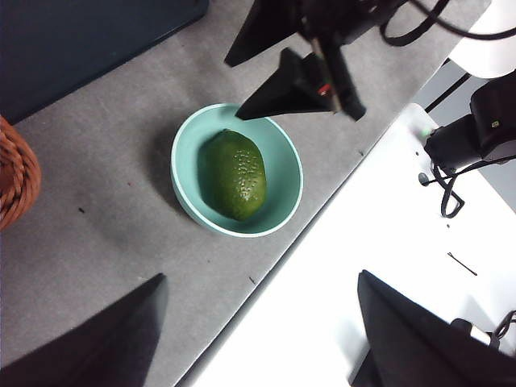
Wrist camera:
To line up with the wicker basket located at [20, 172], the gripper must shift left.
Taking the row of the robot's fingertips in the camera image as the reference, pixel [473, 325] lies below it.
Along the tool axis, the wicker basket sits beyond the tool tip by 11.6 centimeters.
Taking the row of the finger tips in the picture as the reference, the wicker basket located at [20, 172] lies above it.
